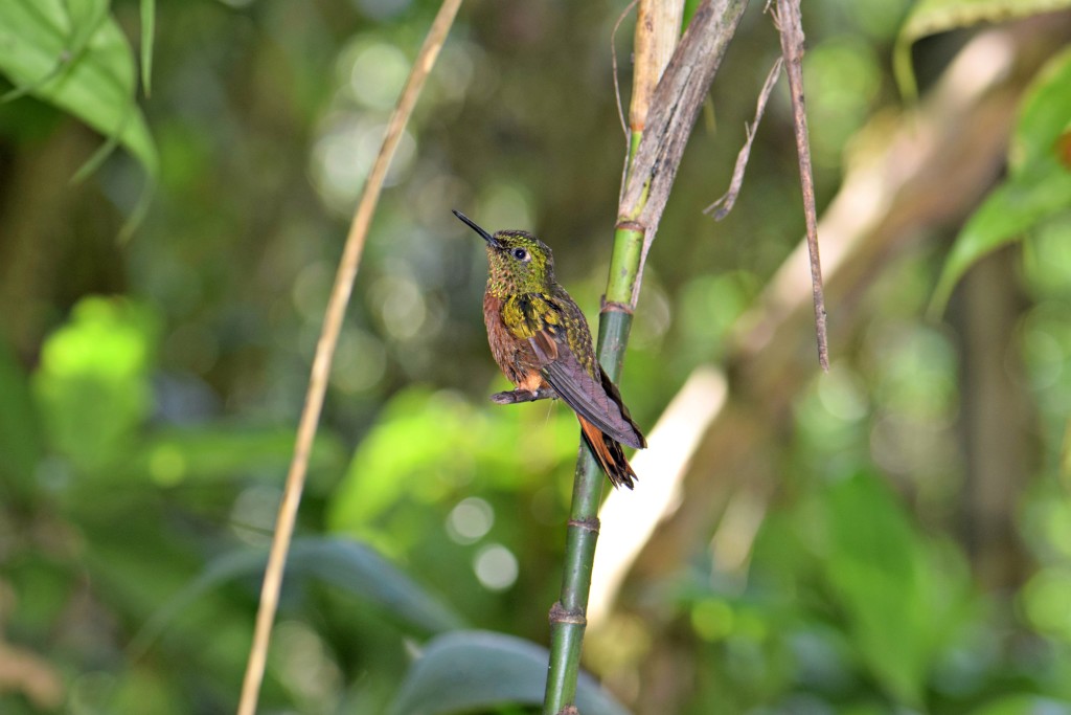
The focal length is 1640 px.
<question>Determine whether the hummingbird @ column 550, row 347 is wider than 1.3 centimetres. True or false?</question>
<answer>true</answer>
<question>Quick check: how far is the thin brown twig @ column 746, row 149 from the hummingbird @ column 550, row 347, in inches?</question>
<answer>roughly 2.9 inches</answer>
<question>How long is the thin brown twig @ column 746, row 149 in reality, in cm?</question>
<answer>roughly 4.7 centimetres</answer>
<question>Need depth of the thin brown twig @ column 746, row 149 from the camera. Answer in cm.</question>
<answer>roughly 42.8 centimetres</answer>
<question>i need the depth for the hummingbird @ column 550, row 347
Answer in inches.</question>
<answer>roughly 16.5 inches</answer>
